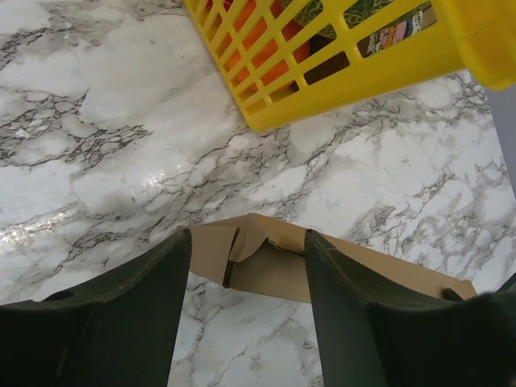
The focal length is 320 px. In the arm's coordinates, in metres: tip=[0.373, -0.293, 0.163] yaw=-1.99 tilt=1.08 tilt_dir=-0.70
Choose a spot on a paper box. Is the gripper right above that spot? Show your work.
Paper box: at (247, 253)
Going straight down, the gripper lands at: (230, 237)
Gap right in the image ≈ 0.005 m
Gap up in the image ≈ -0.008 m
Image right, in the arm's axes = (cos(yaw), sin(yaw)) = (cos(-1.99), sin(-1.99)) = (-0.407, -0.913)
Image up, in the arm's axes = (-sin(yaw), cos(yaw)) = (0.913, -0.407)
Move = gap right · image right + gap up · image up = 0.005 · (-0.407, -0.913) + (-0.008) · (0.913, -0.407) = (-0.009, -0.001) m
Goal = tip + move = (0.373, -0.293) + (-0.009, -0.001) = (0.364, -0.294) m
Length of the move = √((-0.009)² + (-0.001)²) = 0.009 m
Lined up (within 0.02 m)? 0.009 < 0.02, so yes
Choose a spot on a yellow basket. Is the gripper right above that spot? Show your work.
Yellow basket: at (472, 36)
Going straight down, the gripper lands at: (230, 237)
Gap right in the image ≈ 0.046 m
Gap up in the image ≈ 0.068 m
Image right, in the arm's axes = (cos(yaw), sin(yaw)) = (cos(-1.99), sin(-1.99)) = (-0.407, -0.913)
Image up, in the arm's axes = (-sin(yaw), cos(yaw)) = (0.913, -0.407)
Move = gap right · image right + gap up · image up = 0.046 · (-0.407, -0.913) + 0.068 · (0.913, -0.407) = (0.043, -0.070) m
Goal = tip + move = (0.373, -0.293) + (0.043, -0.070) = (0.416, -0.363) m
Length of the move = √(0.043² + (-0.070)²) = 0.082 m
Lined up (within 0.02 m)? 0.082 ≥ 0.02, so no
